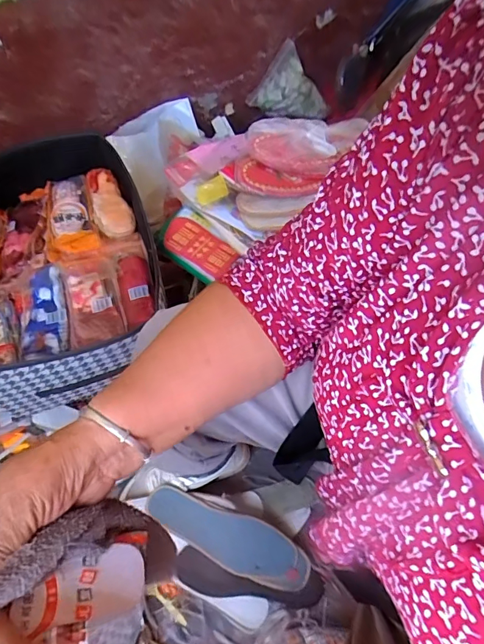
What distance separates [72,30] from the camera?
944mm

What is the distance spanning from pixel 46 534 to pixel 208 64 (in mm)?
1231

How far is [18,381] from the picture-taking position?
2.050 feet

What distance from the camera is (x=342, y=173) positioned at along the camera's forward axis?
11.57 inches

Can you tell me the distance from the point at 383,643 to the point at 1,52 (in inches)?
44.19

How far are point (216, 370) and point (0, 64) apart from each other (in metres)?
0.91

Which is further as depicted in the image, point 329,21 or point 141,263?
point 329,21

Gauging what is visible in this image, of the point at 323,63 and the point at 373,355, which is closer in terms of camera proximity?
the point at 373,355

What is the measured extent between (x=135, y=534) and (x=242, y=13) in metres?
1.30

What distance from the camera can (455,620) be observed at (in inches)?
9.01

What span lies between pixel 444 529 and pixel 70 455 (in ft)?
0.75

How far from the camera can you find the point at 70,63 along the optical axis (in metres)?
0.99

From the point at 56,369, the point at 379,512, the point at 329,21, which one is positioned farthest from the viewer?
the point at 329,21

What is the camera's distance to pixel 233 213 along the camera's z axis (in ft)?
2.27

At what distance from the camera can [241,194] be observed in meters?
0.66

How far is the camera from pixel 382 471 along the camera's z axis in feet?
0.89

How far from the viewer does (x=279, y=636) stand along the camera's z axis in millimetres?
662

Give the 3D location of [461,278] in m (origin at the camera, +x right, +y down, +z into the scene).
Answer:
(0.108, -0.021, 0.217)

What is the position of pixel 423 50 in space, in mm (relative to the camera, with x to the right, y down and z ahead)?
(93, -139, 227)

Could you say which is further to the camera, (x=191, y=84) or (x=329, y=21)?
(x=329, y=21)

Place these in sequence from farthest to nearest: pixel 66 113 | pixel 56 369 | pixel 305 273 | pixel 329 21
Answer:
pixel 329 21 > pixel 66 113 > pixel 56 369 > pixel 305 273

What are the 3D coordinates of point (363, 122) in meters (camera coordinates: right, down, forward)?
(0.190, -0.312, 0.693)
